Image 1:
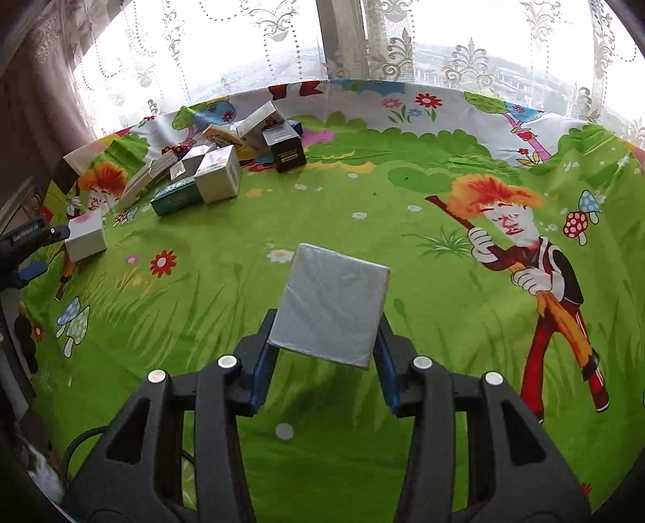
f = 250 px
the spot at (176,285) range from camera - 184 millimeters
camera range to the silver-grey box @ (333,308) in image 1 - 94 millimeters
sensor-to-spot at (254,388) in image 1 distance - 68 millimeters
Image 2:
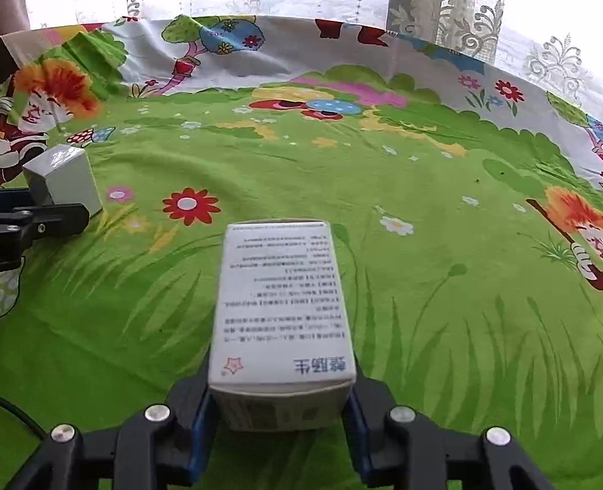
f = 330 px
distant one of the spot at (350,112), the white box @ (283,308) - the spot at (350,112)
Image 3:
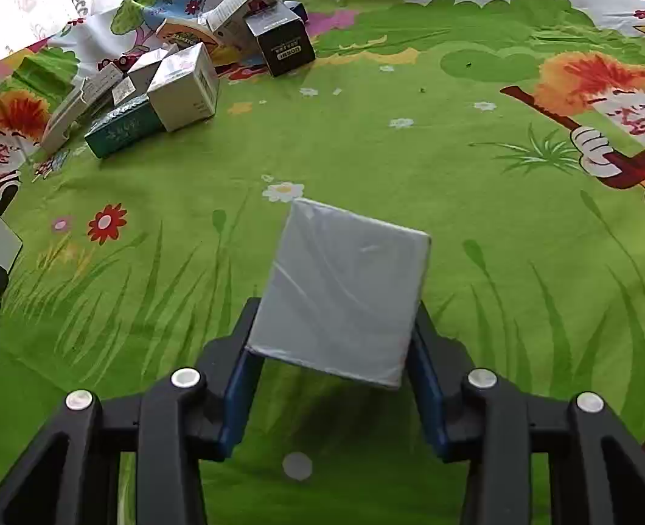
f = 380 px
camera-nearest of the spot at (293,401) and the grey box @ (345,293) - the grey box @ (345,293)
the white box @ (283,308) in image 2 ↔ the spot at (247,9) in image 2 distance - 505 millimeters
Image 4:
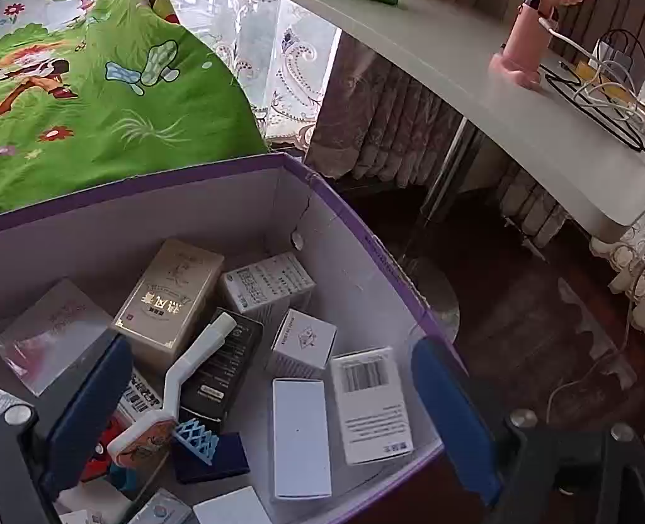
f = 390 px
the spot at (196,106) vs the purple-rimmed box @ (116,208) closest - the purple-rimmed box @ (116,208)
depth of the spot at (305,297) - 323 millimeters
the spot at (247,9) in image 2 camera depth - 410 millimeters
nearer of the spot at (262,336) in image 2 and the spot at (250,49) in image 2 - the spot at (262,336) in image 2
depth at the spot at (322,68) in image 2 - 397 millimeters
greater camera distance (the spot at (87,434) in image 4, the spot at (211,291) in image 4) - the spot at (211,291) in image 4
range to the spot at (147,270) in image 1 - 202 millimeters
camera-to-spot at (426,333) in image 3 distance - 94 millimeters
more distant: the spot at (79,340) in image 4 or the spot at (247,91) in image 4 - the spot at (247,91) in image 4
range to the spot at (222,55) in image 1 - 358 millimeters
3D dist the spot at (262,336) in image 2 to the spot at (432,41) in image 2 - 478 millimeters
